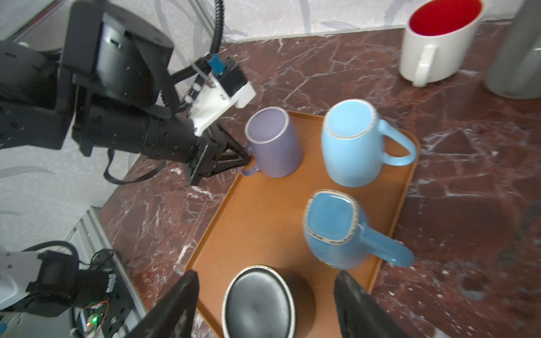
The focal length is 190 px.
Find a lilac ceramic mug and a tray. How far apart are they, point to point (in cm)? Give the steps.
Lilac ceramic mug: pixel (275, 148), depth ≈ 29.6 cm
Tray: pixel (254, 231), depth ≈ 33.2 cm
Offset across the image ≈ 13.6 cm
Depth offset = 33.2 - 29.6 = 3.6 cm
Straight-line distance = √(offset across the image² + depth offset²) = √(13.6² + 3.6²) = 14.1 cm
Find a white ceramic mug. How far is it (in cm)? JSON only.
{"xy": [442, 25], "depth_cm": 30.0}
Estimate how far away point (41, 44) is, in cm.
45.7
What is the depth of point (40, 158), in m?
0.511
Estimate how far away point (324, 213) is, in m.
0.194
